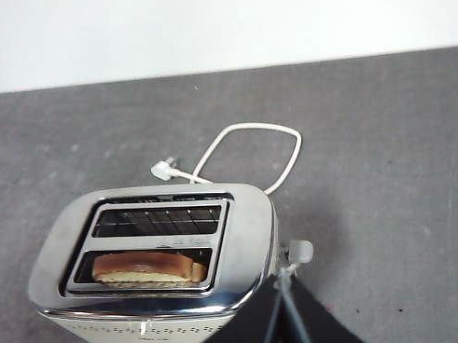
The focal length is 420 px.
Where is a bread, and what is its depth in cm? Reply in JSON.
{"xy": [149, 268], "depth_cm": 36.6}
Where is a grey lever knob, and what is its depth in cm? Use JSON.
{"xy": [300, 251], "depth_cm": 44.4}
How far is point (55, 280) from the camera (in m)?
0.419
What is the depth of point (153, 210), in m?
0.456
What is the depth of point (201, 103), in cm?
82.3
